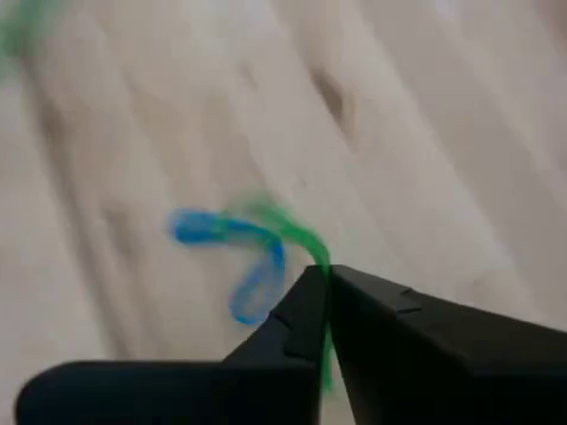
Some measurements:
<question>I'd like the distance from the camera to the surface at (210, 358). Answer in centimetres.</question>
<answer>I'd say 15.4 centimetres.</answer>
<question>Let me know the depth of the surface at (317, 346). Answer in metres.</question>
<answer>About 0.060 metres.</answer>
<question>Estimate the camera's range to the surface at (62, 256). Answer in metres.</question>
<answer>Approximately 0.162 metres.</answer>
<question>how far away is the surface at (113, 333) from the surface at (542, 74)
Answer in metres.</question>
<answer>roughly 0.256 metres</answer>
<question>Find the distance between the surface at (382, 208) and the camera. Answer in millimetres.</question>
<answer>About 180 millimetres.</answer>
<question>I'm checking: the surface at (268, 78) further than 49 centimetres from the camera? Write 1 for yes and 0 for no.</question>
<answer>0</answer>
